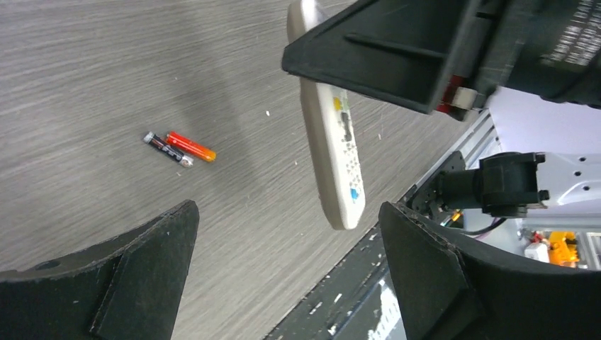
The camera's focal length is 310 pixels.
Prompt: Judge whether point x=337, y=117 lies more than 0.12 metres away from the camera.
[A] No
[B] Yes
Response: [B]

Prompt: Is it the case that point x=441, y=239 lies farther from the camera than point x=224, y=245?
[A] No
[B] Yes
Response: [A]

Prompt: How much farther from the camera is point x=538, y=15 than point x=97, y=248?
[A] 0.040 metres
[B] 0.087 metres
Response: [A]

